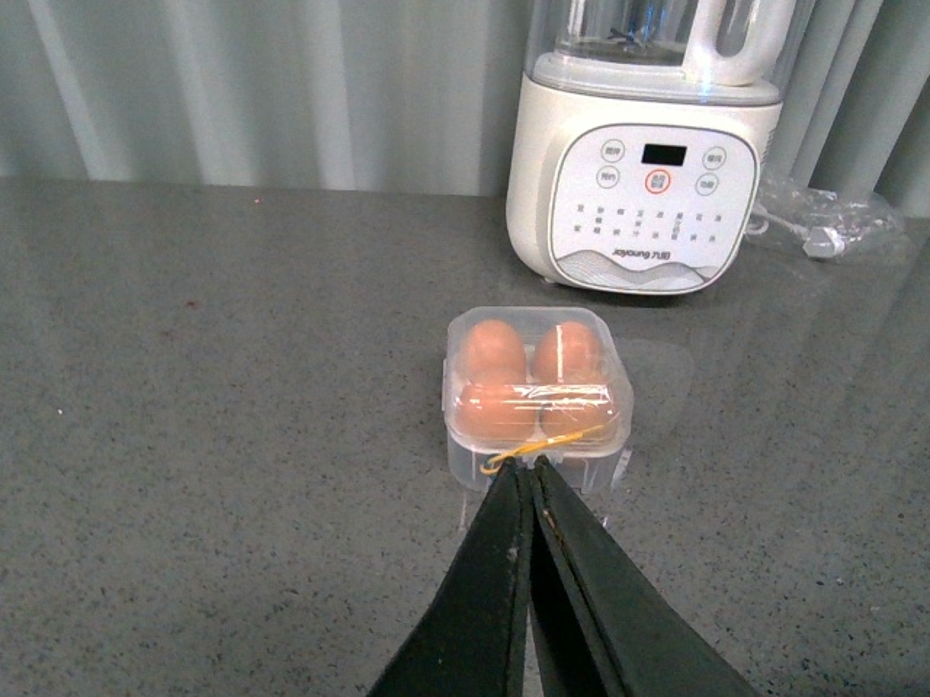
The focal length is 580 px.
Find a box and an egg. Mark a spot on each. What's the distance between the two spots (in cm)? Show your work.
Box: pixel (534, 376), depth: about 31.1 cm
Egg: pixel (570, 352), depth: about 33.2 cm
Gap in the image plane: about 2.7 cm
Depth gap = 33.2 - 31.1 = 2.1 cm
Straight-line distance = sqrt(gap in the image plane^2 + depth gap^2) = sqrt(2.7^2 + 2.1^2) = 3.4 cm
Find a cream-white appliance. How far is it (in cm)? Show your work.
Location: (650, 108)
Edge pixels: (517, 121), (765, 154)
Apparent size = sqrt((765 - 517)^2 + (154 - 121)^2) = 250 px
True size: about 18.9 cm
Distance from the camera = focal length * true size / apparent size = 580 * 18.9 / 250 = 43.8 cm
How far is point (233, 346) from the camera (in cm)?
42.4
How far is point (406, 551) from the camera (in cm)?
28.4
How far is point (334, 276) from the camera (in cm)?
52.5
